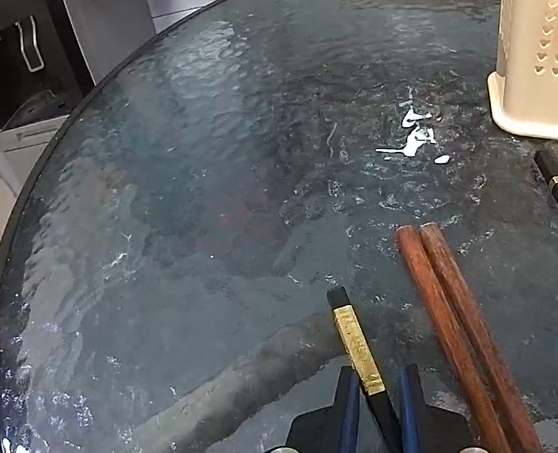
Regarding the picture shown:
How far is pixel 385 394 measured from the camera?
117mm

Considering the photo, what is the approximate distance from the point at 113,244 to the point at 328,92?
145mm

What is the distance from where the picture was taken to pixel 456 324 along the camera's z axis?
125 millimetres

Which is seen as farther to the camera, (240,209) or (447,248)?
(240,209)

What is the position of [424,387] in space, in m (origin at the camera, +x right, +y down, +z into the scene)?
(0.044, 0.050, 0.120)

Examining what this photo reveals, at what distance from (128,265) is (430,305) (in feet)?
0.43

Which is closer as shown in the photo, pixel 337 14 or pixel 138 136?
pixel 138 136

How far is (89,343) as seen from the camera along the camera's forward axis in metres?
0.16

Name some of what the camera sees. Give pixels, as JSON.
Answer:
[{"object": "gold band", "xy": [359, 344]}, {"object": "round glass table", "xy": [245, 150]}, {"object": "water dispenser", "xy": [16, 33]}]

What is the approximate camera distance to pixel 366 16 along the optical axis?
1.040ft

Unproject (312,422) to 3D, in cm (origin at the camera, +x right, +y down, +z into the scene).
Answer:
(0.6, 4.6, 9.3)

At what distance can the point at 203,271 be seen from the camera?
17.3cm

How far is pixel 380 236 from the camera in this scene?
6.43 inches

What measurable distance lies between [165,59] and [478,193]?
0.28 m

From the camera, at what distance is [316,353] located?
0.451 feet

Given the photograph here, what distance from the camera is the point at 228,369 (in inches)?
5.58

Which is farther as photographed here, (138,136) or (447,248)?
(138,136)

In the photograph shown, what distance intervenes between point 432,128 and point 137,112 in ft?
0.64
